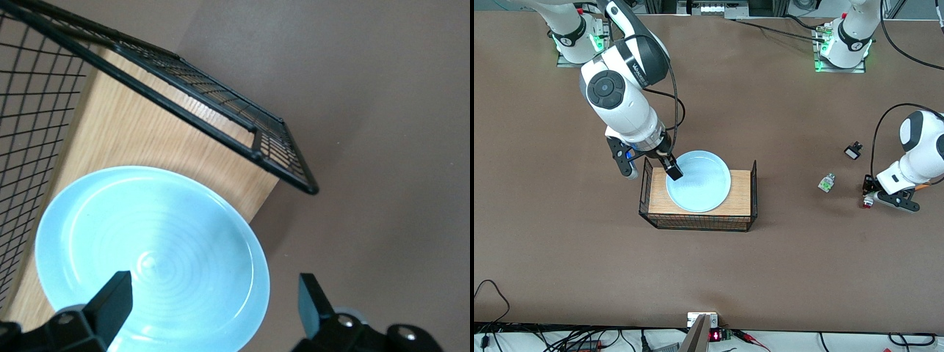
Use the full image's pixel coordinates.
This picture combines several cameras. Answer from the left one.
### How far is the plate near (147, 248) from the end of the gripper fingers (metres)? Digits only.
0.084

